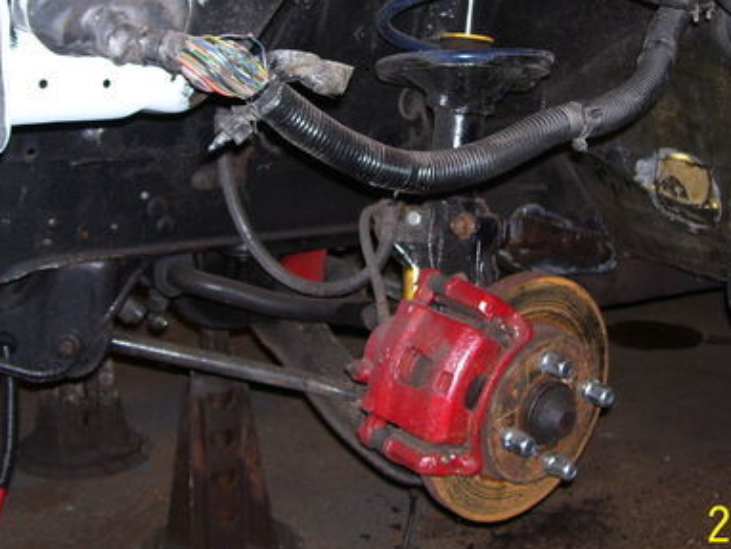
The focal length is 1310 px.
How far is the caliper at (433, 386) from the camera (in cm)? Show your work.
Edges: (469, 282), (399, 466)
Real size ≈ 19.1 cm
Size in the image = √((469 - 399)² + (466 - 282)²) = 197 px
Depth = focal length · real size / size in the image = 1310 · 19.1 / 197 = 127.0 cm
